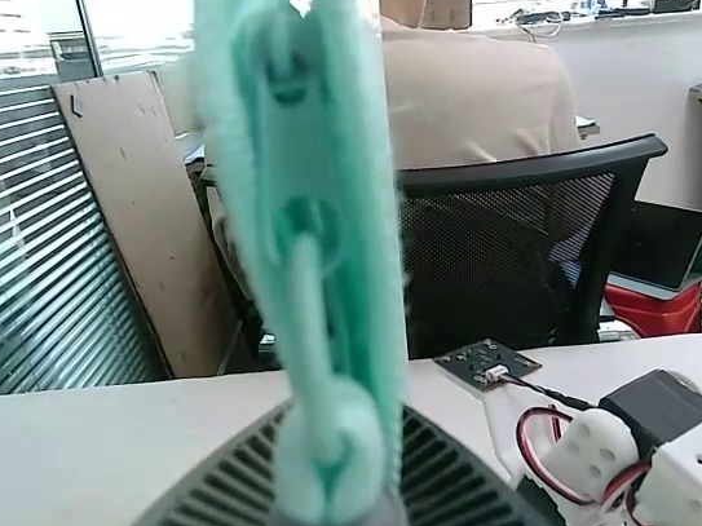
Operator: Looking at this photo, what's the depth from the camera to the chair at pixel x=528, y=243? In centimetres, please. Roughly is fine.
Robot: Approximately 63 centimetres.
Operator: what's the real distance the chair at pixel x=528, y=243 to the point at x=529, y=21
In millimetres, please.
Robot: Approximately 1854 millimetres.
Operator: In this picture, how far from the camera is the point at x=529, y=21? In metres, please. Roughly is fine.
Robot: Approximately 2.19 metres.
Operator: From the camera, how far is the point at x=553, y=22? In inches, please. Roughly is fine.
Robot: Approximately 86 inches.
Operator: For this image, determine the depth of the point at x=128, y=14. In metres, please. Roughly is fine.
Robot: Approximately 1.46 metres.
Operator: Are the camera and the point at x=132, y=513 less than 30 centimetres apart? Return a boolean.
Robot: False
